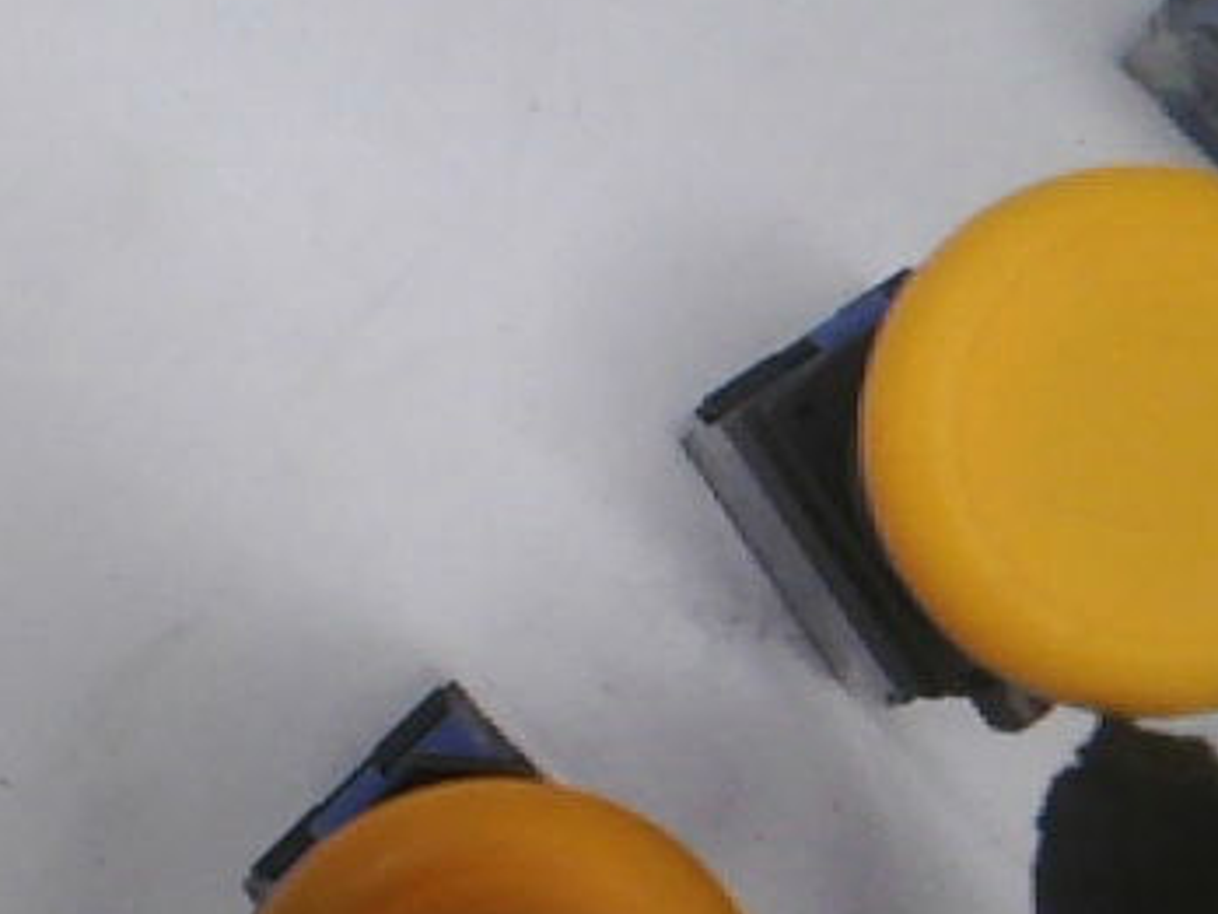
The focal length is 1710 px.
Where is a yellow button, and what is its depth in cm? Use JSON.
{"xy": [1146, 435], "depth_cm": 11.7}
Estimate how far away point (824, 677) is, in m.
0.19
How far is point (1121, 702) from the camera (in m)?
0.12
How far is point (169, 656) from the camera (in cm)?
18.6
